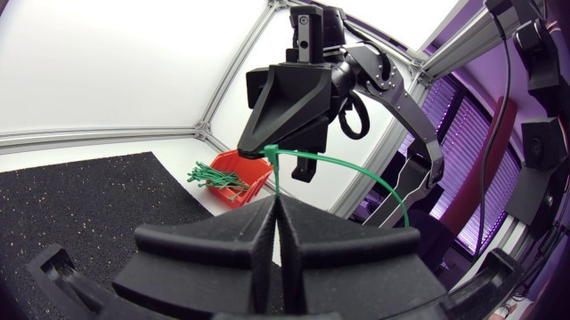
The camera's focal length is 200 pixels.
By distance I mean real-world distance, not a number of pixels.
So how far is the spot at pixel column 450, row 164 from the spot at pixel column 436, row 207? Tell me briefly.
About 59.1 cm.

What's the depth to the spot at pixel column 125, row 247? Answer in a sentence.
It's roughly 25.5 cm from the lens.

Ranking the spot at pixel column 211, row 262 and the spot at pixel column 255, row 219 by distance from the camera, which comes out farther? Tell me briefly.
Farther: the spot at pixel column 255, row 219

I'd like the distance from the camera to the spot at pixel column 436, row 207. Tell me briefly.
Maybe 192.8 cm.

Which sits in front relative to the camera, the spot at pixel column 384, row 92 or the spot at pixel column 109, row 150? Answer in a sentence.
The spot at pixel column 384, row 92 is nearer the lens.

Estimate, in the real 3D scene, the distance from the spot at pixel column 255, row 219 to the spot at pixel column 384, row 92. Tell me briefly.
Close to 25.7 cm.

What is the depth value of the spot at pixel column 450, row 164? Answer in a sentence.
That's 184.4 cm.

